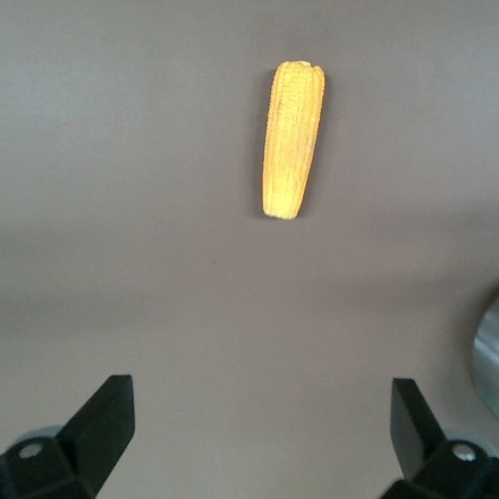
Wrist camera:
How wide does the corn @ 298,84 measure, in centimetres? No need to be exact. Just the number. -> 5
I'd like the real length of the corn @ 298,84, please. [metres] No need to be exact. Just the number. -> 0.15
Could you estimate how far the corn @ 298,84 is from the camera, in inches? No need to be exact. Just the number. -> 16
